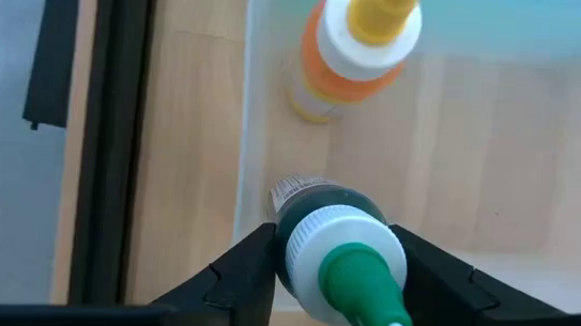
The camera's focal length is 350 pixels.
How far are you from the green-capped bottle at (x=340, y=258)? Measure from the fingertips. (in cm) 3.5 centimeters
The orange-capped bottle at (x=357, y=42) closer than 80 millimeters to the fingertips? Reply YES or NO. YES
